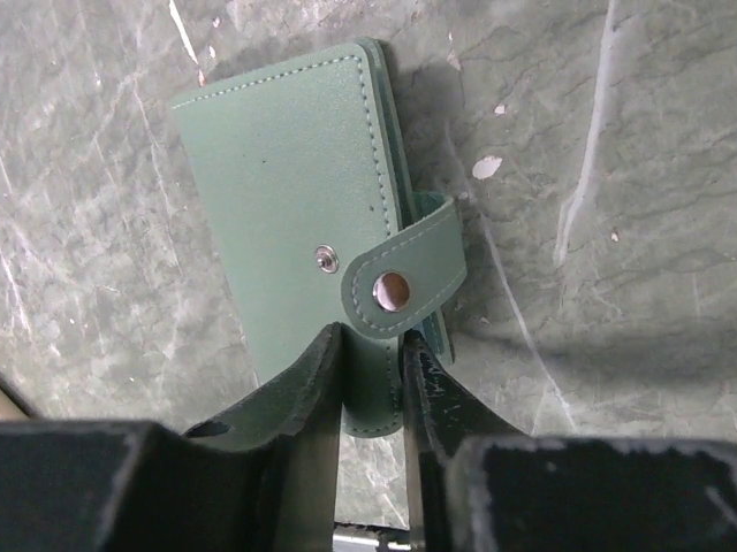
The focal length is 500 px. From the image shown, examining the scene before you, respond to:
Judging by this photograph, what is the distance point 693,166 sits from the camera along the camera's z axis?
111mm

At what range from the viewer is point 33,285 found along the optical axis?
0.271 m

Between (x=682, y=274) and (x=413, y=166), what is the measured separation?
77 millimetres

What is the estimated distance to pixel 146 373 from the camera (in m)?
0.252

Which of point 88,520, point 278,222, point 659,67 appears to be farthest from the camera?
point 278,222

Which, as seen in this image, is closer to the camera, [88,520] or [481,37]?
[88,520]

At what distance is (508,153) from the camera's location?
130mm

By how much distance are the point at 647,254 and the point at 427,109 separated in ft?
0.228

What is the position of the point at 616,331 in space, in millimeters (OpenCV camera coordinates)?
(69, 15, 133)

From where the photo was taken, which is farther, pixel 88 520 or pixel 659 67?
pixel 659 67

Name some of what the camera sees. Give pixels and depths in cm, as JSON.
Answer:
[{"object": "card holder", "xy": [280, 196], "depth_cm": 15.0}]

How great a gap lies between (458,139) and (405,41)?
0.096ft

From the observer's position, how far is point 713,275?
0.117m

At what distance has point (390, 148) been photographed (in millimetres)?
135

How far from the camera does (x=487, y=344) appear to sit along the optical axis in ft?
0.505

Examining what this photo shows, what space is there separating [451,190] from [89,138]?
6.08 inches

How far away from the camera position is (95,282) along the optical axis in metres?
0.242

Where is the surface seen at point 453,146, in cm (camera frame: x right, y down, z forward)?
(2.4, -3.6, 13.6)
